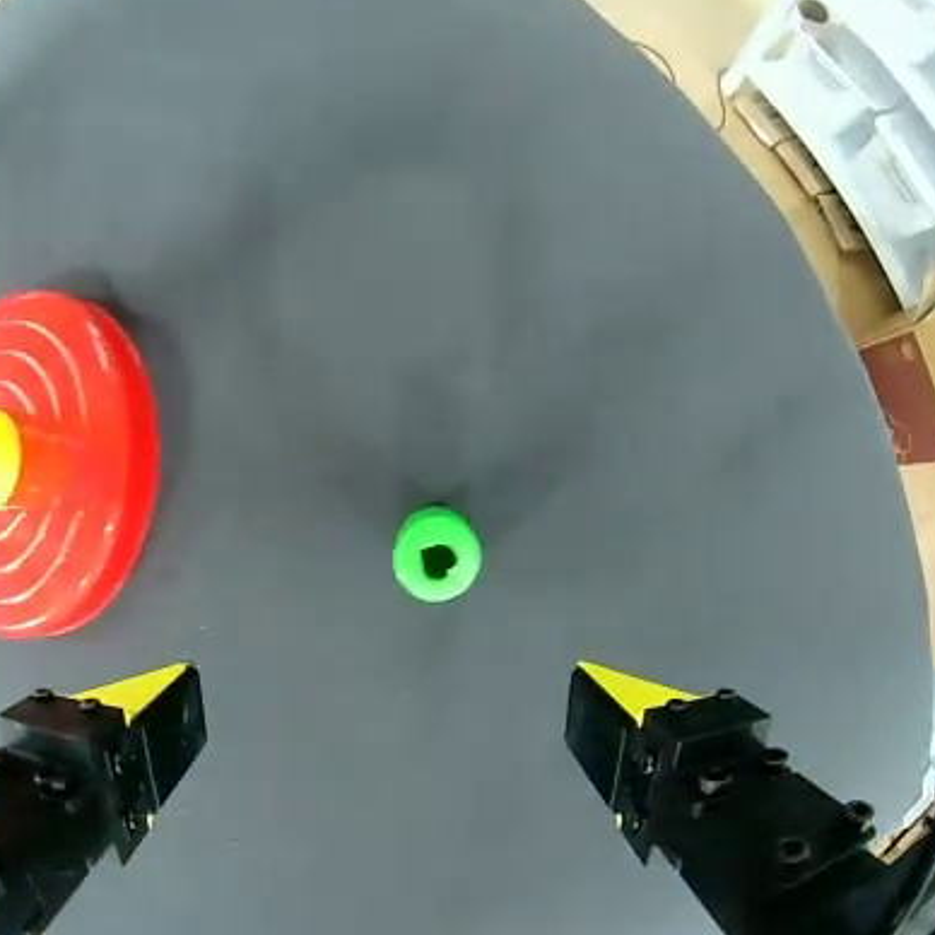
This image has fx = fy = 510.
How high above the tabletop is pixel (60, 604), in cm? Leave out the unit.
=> 2.3
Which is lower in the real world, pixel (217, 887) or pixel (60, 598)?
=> pixel (217, 887)
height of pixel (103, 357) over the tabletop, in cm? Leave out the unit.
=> 2.1
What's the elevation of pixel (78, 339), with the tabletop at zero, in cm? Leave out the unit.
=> 2.3
